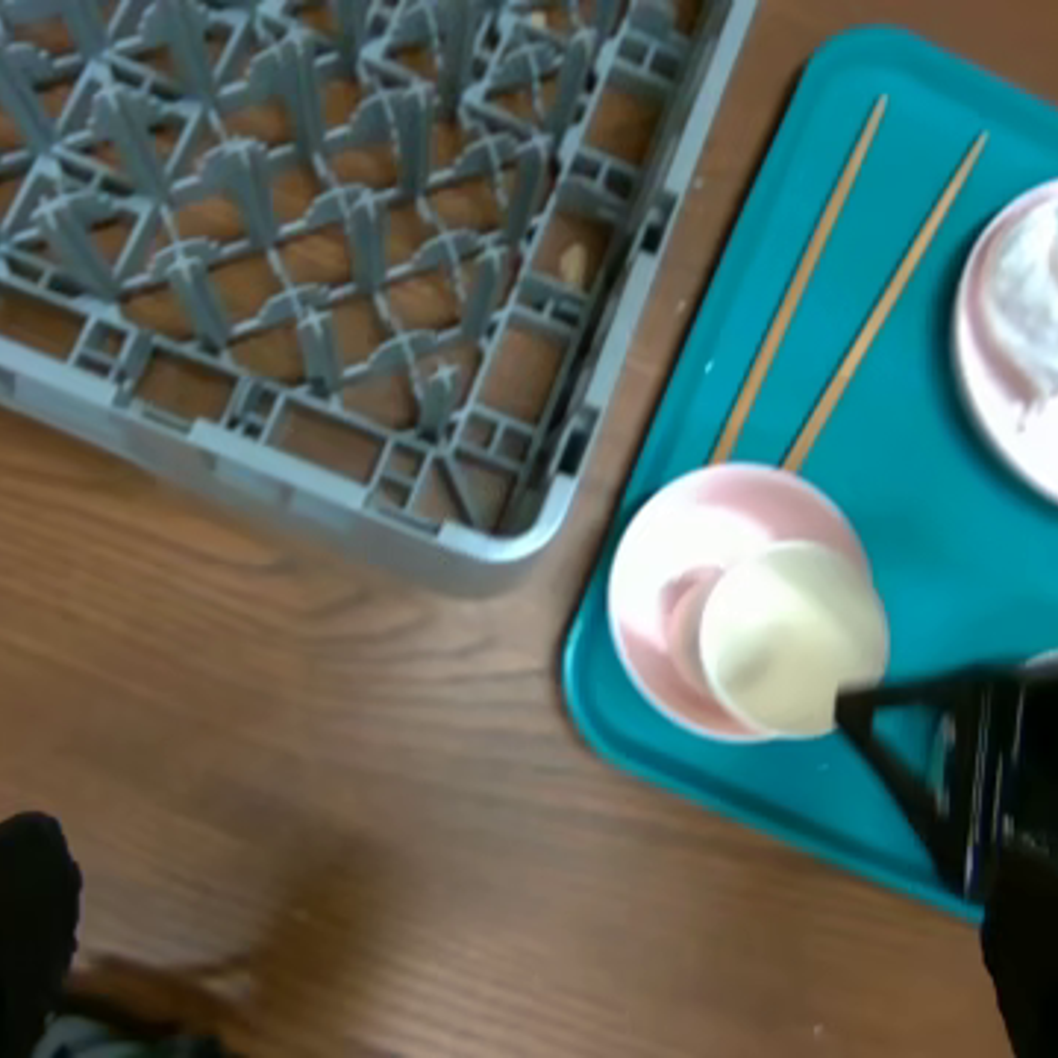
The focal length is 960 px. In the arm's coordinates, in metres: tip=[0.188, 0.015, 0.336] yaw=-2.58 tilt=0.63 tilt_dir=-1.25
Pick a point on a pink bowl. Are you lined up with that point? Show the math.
Pink bowl: at (730, 509)
Spot straight below the gripper: (399, 717)
Offset right in the image ~ 0.139 m
Offset up in the image ~ 0.092 m
Image right, in the arm's axes = (cos(yaw), sin(yaw)) = (cos(-2.58), sin(-2.58)) = (-0.846, -0.533)
Image up, in the arm's axes = (-sin(yaw), cos(yaw)) = (0.533, -0.846)
Move = offset right * image right + offset up * image up = 0.139 * (-0.846, -0.533) + 0.092 * (0.533, -0.846) = (-0.069, -0.152) m
Target = tip + move = (0.188, 0.015) + (-0.069, -0.152) = (0.119, -0.137) m
Distance to move = sqrt((-0.069)**2 + (-0.152)**2) = 0.167 m
Lined up (within 0.02 m)? 0.167 >= 0.02, so no
